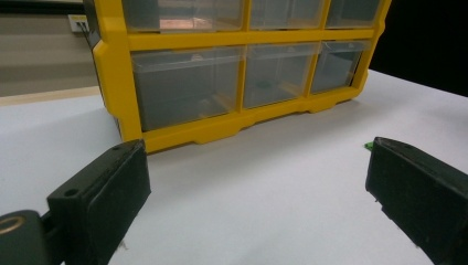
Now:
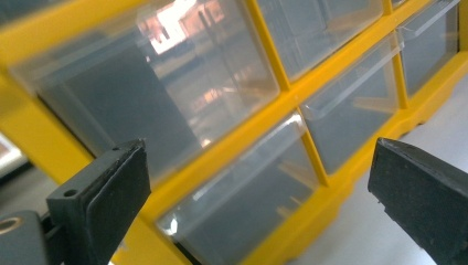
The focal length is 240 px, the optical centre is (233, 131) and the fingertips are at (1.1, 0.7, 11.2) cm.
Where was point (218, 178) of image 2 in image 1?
[179, 51]
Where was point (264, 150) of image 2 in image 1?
[214, 54]
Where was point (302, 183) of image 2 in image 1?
[224, 107]
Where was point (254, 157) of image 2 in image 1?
[207, 53]
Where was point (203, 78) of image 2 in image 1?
out of view
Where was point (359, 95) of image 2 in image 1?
[284, 79]
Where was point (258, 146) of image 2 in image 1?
[212, 50]
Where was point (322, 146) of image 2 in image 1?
[248, 84]
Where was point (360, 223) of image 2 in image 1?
[246, 141]
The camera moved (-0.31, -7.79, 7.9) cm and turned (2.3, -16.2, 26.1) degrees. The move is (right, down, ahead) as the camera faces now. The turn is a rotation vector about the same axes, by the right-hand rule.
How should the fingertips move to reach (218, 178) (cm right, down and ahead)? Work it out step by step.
In image 1: (179, 51)
Lens distortion: small
With the camera's turn undone = (179, 51) rotated by (-2.3, 16.2, -26.1) degrees = (220, 80)
Disparity in y = 80 - 178 = -98 px
Pixels from centre = 80 - 131 = -51 px
Depth = (focal length × move down - pixels from centre × move ahead) / disparity = (240 × (-7.79) - (-51) × 7.9) / (-98) = (-1869.6 - (-402.9)) / (-98) = -1466.7 / (-98) = 15.0 cm
Right of the camera = (x - centre x) × depth / focal length = (218 - 233) × 15.0 / 240 = -0.9 cm
Down from the camera = (y - centre y) × depth / focal length = (178 - 131) × 15.0 / 240 = 2.9 cm
Offset = (right, down, depth) - fingertips = (-0.9, 2.9, 15.0) - (1.1, 0.7, 11.2) = (-2.0, 2.2, 3.8) cm
Between the fingers? no
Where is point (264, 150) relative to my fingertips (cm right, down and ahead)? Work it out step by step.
In image 1: (214, 54)
Lens distortion: small
With the camera's turn undone = (214, 54) rotated by (-2.3, 16.2, -26.1) degrees = (250, 65)
Disparity in y = 65 - 150 = -85 px
Pixels from centre = 65 - 131 = -66 px
Depth = (focal length × move down - pixels from centre × move ahead) / disparity = (240 × (-7.79) - (-66) × 7.9) / (-85) = (-1869.6 - (-521.4)) / (-85) = -1348.2 / (-85) = 15.9 cm
Right of the camera = (x - centre x) × depth / focal length = (264 - 233) × 15.9 / 240 = 2.1 cm
Down from the camera = (y - centre y) × depth / focal length = (150 - 131) × 15.9 / 240 = 1.3 cm
Offset = (right, down, depth) - fingertips = (2.1, 1.3, 15.9) - (1.1, 0.7, 11.2) = (1.0, 0.6, 4.7) cm
Between the fingers? no
